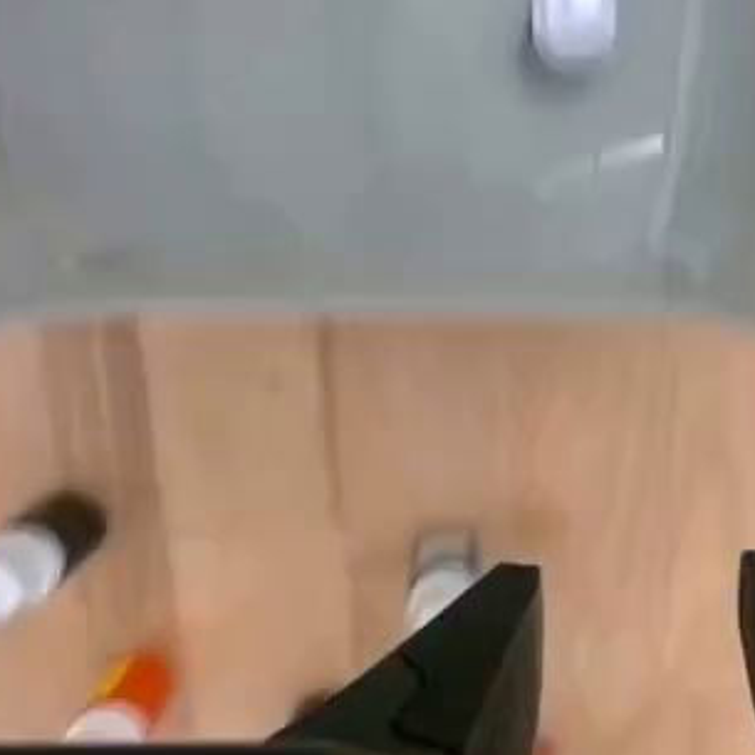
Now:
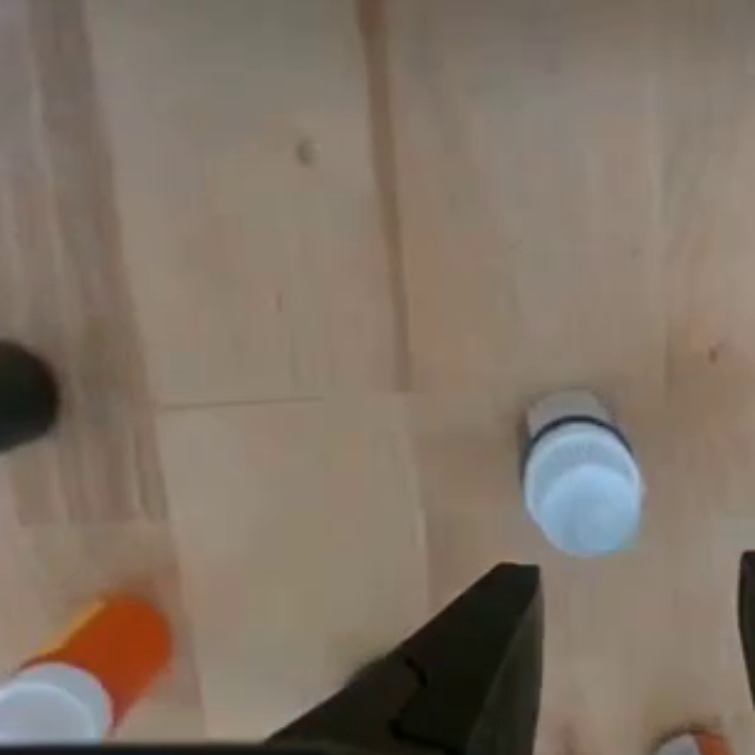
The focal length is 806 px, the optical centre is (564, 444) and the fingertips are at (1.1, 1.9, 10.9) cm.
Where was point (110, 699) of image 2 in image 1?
[147, 722]
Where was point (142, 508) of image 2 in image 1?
[158, 597]
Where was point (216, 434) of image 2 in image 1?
[212, 552]
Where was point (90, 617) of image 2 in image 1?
[126, 668]
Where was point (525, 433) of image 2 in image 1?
[419, 554]
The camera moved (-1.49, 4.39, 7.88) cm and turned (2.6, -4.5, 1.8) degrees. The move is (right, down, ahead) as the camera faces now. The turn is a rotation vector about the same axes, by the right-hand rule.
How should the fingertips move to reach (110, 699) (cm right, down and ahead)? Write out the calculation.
Same point in image 1: (147, 722)
Lens distortion: small
Corrected for the turn = (147, 722) rotated by (-2.6, 4.5, -1.8) degrees = (227, 765)
Parallax in x = 227 - 110 = 117 px
Pixels from centre = 227 - 564 = -337 px
Depth = (focal length · move right - pixels from centre · move ahead) / parallax = (806 · (-1.49) - (-337) · 7.88) / 117 = (-1200.94 - (-2655.56)) / 117 = 1454.62 / 117 = 12.4 cm
Right of the camera = (x - centre x) · depth / focal length = (110 - 564) · 12.4 / 806 = -7.0 cm
Down from the camera = (y - centre y) · depth / focal length = (699 - 444) · 12.4 / 806 = 3.9 cm
From the fingertips = (right, down, depth) - fingertips = (-7.0, 3.9, 12.4) - (1.1, 1.9, 10.9) = (-8.1, 2.0, 1.5) cm
Would closing now pinch that exact spot? no
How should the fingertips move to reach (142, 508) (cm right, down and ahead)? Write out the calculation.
Same point in image 1: (158, 597)
Lens distortion: small
Corrected for the turn = (158, 597) rotated by (-2.6, 4.5, -1.8) degrees = (236, 641)
Parallax in y = 641 - 508 = 133 px
Pixels from centre = 641 - 444 = 197 px
Depth = (focal length · move down - pixels from centre · move ahead) / parallax = (806 · 4.39 - 197 · 7.88) / 133 = (3538.34 - 1552.36) / 133 = 1985.98 / 133 = 14.9 cm
Right of the camera = (x - centre x) · depth / focal length = (142 - 564) · 14.9 / 806 = -7.8 cm
Down from the camera = (y - centre y) · depth / focal length = (508 - 444) · 14.9 / 806 = 1.2 cm
From the fingertips = (right, down, depth) - fingertips = (-7.8, 1.2, 14.9) - (1.1, 1.9, 10.9) = (-8.9, -0.7, 4.0) cm
Would closing now pinch that exact spot? no
